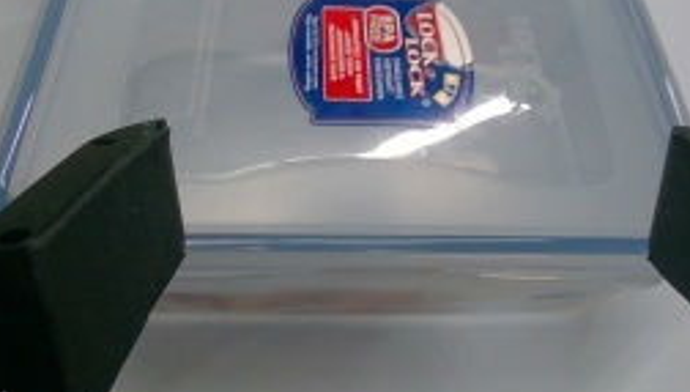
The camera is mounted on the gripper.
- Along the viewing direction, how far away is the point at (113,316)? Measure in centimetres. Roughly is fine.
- 8 centimeters
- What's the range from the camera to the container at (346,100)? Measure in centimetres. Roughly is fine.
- 17 centimeters
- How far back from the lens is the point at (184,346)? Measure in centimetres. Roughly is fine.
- 20 centimeters
